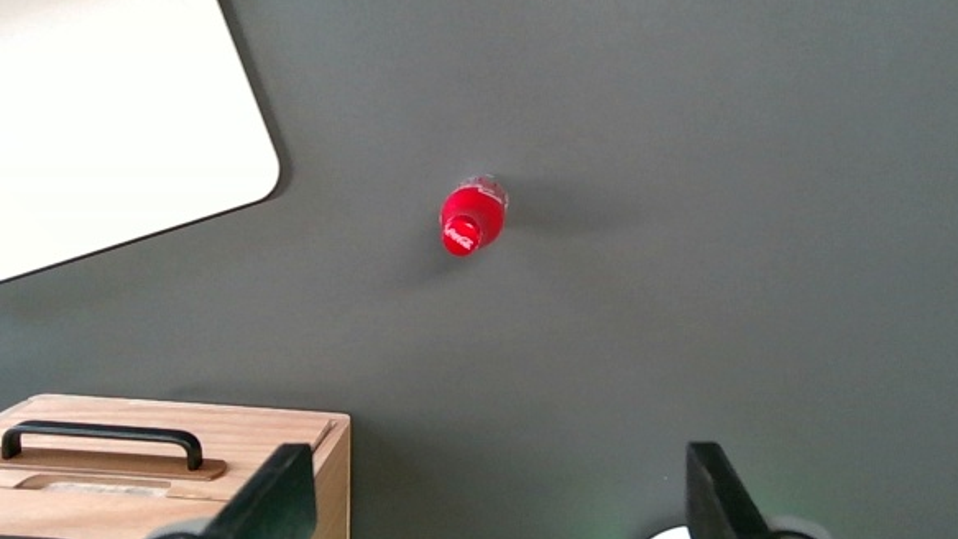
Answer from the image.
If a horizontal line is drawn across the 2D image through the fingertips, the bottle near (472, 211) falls above it.
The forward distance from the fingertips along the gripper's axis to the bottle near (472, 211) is 35 cm.
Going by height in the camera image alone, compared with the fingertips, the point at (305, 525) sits lower.
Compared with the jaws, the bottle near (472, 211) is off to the left.
